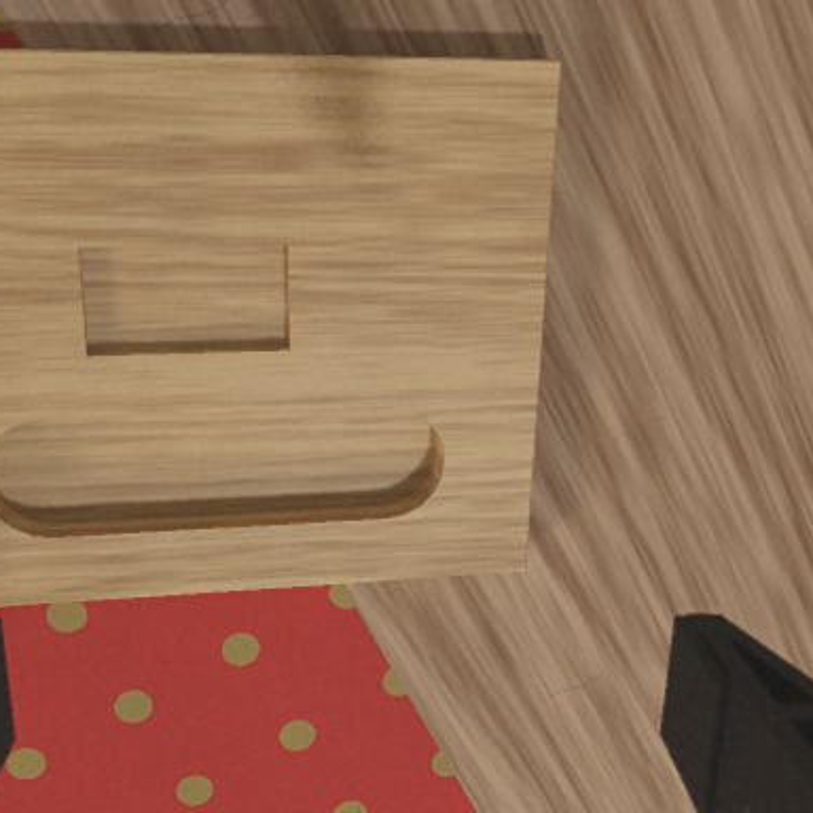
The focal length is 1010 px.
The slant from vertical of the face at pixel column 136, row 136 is 90 deg.
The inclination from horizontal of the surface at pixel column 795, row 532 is 0 deg.
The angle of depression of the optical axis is 69 deg.
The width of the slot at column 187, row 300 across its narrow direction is 2 cm.
